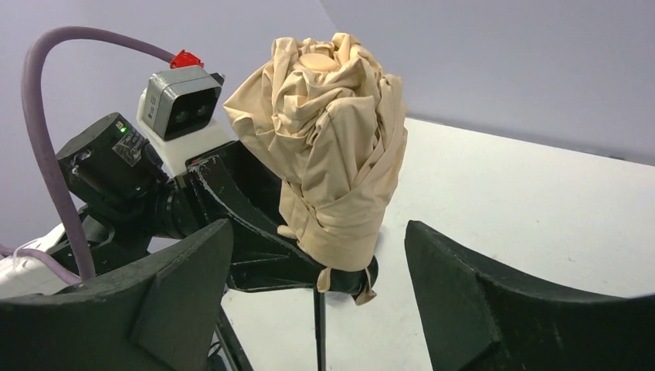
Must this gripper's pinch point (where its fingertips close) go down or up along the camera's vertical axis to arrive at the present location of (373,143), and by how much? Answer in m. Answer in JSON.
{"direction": "up", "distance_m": 0.039}

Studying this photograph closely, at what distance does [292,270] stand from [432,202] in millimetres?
538

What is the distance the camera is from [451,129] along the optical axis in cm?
81.9

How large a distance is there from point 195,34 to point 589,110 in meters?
0.732

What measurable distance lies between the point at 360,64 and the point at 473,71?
57.8 centimetres

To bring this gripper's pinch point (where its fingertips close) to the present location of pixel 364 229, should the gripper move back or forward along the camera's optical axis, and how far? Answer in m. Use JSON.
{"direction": "forward", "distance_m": 0.041}

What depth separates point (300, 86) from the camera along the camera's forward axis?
161 millimetres

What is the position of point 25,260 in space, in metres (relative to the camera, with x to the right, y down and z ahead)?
(-0.296, 0.074, 0.327)

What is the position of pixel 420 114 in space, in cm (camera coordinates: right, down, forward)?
(25.2, -18.5, 88.4)

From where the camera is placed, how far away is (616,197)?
1.704 feet

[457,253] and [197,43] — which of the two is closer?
[457,253]

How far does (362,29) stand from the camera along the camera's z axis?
0.782 metres

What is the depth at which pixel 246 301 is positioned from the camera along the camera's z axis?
79.4 cm

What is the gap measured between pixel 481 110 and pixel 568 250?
33.0cm

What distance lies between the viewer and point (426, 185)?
2.431 feet

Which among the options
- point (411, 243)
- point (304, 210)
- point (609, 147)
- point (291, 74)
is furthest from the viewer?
point (609, 147)

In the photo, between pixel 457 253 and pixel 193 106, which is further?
pixel 193 106

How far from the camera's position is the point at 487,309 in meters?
0.076

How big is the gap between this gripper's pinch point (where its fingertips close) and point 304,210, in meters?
0.051

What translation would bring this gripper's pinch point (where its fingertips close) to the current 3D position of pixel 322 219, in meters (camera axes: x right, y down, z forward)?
(0.002, 0.001, 0.040)

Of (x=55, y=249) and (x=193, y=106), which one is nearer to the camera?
(x=193, y=106)

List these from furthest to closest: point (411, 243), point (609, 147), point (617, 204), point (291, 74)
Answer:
point (609, 147) > point (617, 204) > point (291, 74) > point (411, 243)

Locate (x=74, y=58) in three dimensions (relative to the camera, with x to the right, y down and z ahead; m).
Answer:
(-0.447, -0.226, 0.591)

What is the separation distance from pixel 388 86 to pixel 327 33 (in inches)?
29.52

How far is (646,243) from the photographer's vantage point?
1.509 feet

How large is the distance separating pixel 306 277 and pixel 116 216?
18.0 cm

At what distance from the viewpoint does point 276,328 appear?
693mm
